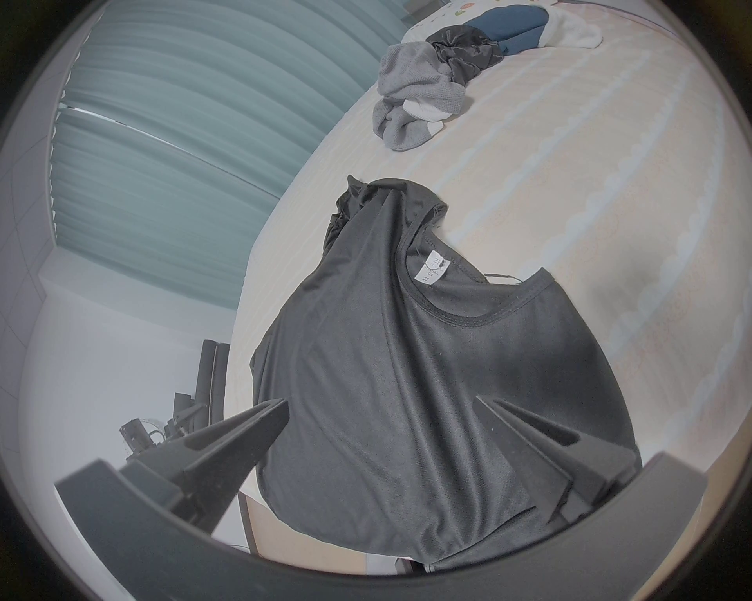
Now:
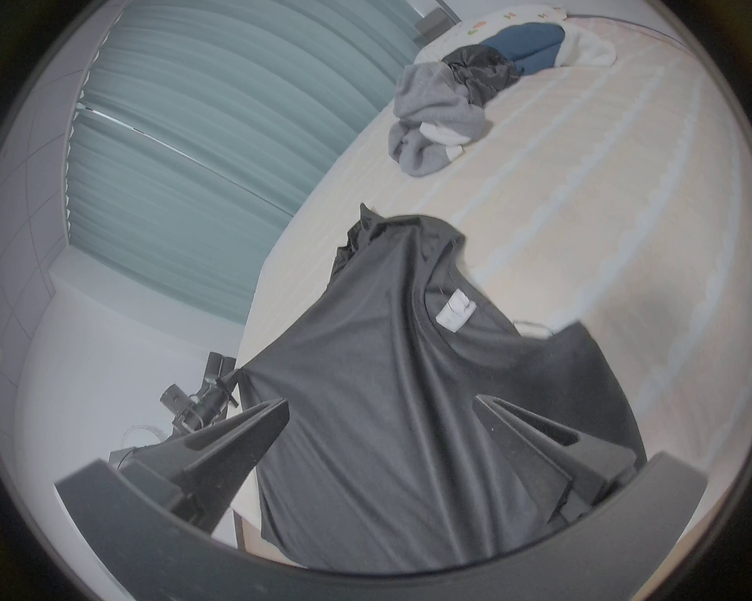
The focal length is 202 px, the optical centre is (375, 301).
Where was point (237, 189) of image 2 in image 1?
[224, 173]
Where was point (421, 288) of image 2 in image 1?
[403, 251]
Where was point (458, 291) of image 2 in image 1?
[434, 252]
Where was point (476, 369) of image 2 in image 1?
[452, 318]
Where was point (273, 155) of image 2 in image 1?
[259, 137]
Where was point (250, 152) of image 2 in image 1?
[236, 135]
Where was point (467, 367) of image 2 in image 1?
[443, 318]
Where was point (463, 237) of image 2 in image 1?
[445, 206]
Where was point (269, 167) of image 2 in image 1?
[255, 149]
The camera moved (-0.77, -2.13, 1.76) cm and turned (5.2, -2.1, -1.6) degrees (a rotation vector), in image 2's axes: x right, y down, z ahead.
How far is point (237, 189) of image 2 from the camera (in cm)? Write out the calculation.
Match in image 1: (224, 173)
Lens distortion: too large to triangulate
Estimated depth ≈ 120.9 cm
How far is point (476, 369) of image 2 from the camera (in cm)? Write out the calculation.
Match in image 1: (452, 318)
Lens distortion: too large to triangulate
Estimated depth ≈ 14.2 cm
